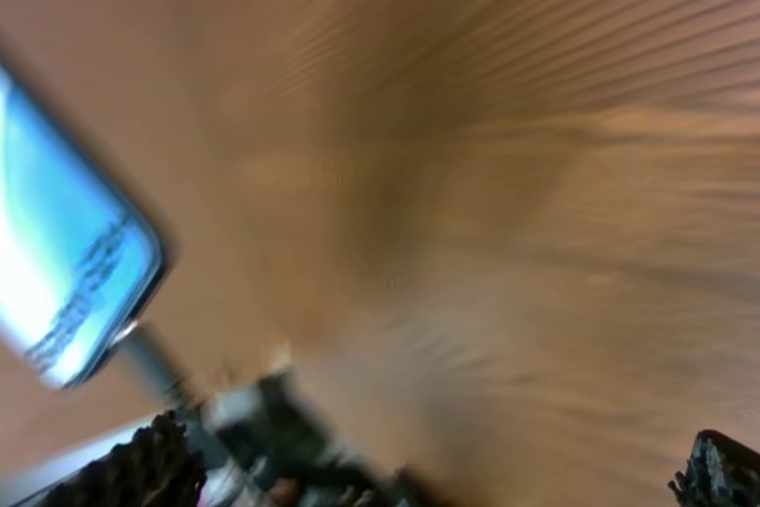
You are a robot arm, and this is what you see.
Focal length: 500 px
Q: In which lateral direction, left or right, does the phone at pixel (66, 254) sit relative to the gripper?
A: left
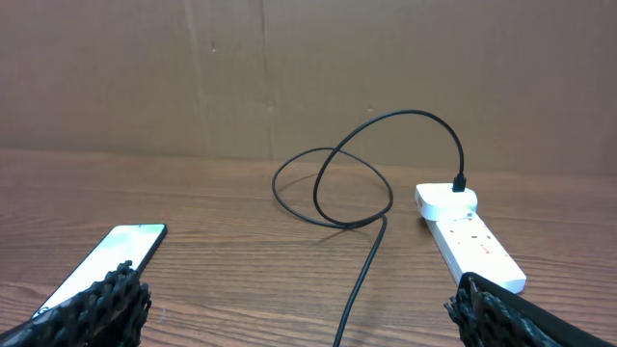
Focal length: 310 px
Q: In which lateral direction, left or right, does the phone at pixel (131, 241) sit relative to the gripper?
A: left
